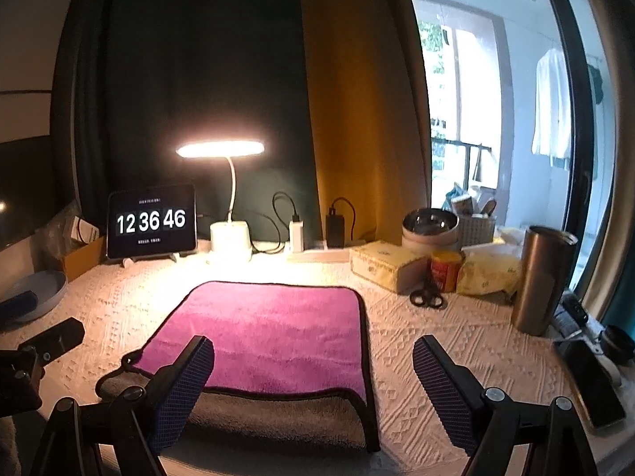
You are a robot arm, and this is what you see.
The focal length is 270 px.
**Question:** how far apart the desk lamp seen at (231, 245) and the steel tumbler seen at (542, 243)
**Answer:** Roughly 59.9 centimeters in a straight line.

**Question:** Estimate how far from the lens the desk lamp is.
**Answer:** 61.0 centimeters from the camera.

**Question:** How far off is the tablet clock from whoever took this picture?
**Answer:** Looks like 59.6 centimeters.

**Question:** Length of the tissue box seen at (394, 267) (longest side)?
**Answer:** Looks like 14.8 centimeters.

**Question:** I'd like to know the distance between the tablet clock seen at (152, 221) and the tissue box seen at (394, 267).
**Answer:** approx 56.9 centimeters

